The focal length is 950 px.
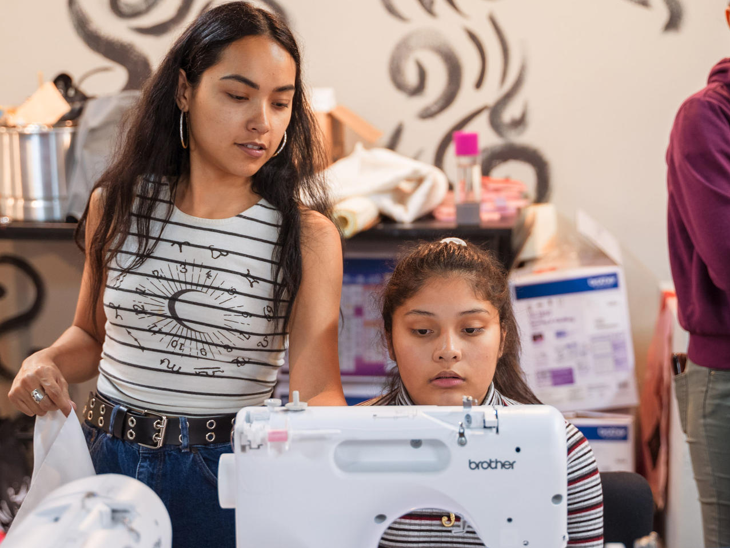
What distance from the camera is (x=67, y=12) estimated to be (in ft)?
10.8

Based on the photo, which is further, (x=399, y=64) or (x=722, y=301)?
(x=399, y=64)

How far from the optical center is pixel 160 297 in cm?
144

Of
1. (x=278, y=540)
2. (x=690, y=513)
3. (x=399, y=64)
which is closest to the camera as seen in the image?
(x=278, y=540)

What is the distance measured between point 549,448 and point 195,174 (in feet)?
2.44

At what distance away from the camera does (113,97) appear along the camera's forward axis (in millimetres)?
2890

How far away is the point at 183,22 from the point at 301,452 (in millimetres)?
2500

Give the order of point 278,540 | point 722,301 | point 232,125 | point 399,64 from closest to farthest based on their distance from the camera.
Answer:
1. point 278,540
2. point 232,125
3. point 722,301
4. point 399,64

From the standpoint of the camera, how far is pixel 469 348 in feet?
4.78

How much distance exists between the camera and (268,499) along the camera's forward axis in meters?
1.04

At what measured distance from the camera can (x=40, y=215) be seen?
9.61 feet

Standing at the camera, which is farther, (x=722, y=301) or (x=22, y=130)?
(x=22, y=130)

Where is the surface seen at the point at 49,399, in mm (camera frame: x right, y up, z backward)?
(-427, -170, -1320)

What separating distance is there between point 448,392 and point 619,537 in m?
0.38

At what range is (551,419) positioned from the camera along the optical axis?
3.41ft

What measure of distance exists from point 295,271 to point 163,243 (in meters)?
0.21

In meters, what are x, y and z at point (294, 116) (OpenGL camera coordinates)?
(-0.11, 0.26, -1.56)

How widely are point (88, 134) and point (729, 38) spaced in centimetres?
201

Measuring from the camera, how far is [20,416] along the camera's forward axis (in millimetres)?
3225

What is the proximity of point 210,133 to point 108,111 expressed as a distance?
1.58 metres

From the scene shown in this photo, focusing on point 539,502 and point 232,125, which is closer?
point 539,502

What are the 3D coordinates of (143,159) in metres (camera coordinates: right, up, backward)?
(-0.35, 0.18, -1.52)

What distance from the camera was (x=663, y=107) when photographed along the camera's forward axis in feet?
9.92
